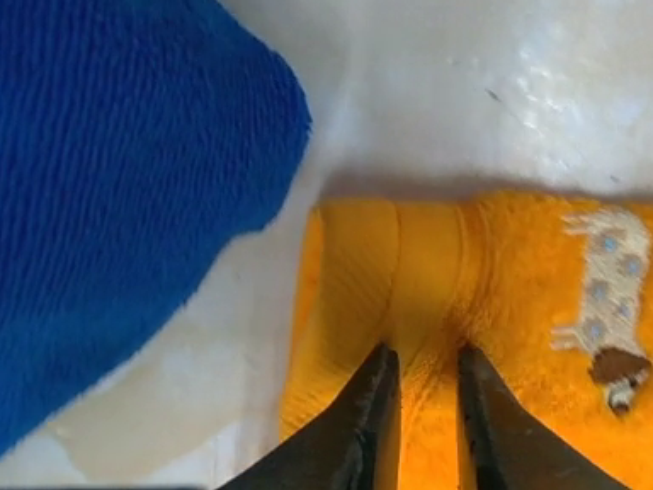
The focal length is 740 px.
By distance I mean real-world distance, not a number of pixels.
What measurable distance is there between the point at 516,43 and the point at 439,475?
9.5 cm

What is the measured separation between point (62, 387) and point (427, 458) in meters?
0.082

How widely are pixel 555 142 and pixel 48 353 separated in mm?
98

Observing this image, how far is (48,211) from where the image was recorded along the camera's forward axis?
9.2 centimetres

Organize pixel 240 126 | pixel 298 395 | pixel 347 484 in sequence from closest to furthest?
pixel 347 484 → pixel 240 126 → pixel 298 395

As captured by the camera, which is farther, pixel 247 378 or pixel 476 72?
pixel 247 378

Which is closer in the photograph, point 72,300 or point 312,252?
point 72,300

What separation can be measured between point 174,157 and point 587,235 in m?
0.085

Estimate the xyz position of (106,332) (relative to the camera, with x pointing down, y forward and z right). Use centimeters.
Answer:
(1.3, 11.1, -3.1)

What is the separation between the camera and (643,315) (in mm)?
151

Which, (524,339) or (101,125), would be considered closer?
(101,125)

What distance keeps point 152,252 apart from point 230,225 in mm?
13

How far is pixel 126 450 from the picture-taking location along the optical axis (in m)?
0.162

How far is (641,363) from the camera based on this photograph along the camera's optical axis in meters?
0.153

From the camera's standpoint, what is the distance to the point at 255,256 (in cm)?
14.7

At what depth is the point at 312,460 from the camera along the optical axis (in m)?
0.088

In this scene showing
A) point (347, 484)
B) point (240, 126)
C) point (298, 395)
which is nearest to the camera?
point (347, 484)

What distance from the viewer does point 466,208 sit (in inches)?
5.60

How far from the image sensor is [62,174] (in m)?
0.092

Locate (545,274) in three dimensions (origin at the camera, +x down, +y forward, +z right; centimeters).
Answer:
(0.6, 14.6, 4.5)

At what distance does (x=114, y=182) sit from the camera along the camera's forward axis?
0.317ft

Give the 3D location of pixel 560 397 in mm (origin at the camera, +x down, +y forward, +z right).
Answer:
(33, 153, 51)

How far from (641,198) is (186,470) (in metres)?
0.116
